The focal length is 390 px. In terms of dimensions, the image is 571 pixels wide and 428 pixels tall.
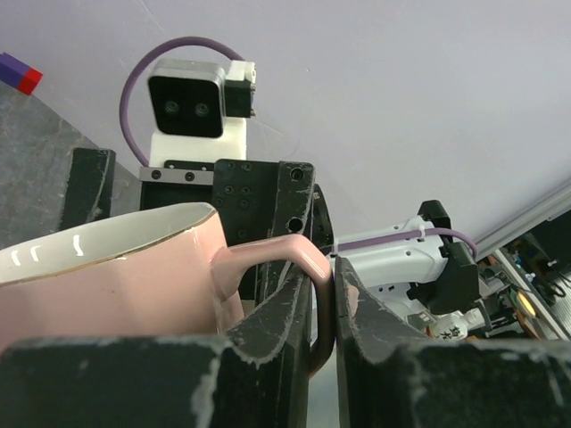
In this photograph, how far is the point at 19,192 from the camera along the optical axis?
0.576m

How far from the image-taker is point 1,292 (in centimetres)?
10.5

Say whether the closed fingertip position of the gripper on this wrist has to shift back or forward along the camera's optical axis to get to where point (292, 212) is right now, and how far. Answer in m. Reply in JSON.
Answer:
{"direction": "forward", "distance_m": 0.068}

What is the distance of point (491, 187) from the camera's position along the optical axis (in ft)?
2.293

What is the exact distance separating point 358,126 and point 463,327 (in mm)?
658

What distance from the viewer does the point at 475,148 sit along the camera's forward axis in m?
0.668

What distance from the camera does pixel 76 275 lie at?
0.353ft

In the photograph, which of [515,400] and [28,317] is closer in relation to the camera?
[515,400]

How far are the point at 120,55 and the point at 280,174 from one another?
1.933 feet

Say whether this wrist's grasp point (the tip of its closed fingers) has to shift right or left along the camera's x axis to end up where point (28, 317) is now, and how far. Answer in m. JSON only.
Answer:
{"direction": "left", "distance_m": 0.081}

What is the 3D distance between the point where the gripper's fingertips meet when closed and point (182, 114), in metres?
0.150

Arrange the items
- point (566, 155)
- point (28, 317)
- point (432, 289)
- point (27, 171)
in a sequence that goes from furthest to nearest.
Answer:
point (566, 155), point (27, 171), point (432, 289), point (28, 317)

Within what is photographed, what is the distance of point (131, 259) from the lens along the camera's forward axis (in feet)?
0.369

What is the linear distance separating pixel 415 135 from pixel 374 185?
12.2 centimetres

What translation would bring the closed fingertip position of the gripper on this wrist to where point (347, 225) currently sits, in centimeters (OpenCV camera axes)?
(11.4, 0.4, 63.5)

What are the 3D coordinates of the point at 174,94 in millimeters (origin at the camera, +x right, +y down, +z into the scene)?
(-65, -72, 238)

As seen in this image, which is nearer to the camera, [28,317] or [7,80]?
[28,317]

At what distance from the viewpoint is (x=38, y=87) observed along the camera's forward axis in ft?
2.386

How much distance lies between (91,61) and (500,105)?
708 millimetres

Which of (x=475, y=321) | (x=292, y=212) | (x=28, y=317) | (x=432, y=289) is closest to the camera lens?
(x=28, y=317)

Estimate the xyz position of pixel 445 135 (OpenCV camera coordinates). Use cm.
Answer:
(28.8, -14.1, 66.5)

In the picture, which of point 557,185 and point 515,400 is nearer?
point 515,400

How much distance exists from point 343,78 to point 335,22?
8.6cm

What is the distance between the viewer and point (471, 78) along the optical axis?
0.612 m

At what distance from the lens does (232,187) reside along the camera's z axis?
241mm

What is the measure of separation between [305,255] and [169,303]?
0.043 metres

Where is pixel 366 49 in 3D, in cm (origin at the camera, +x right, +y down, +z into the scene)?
(13.3, -26.9, 61.8)
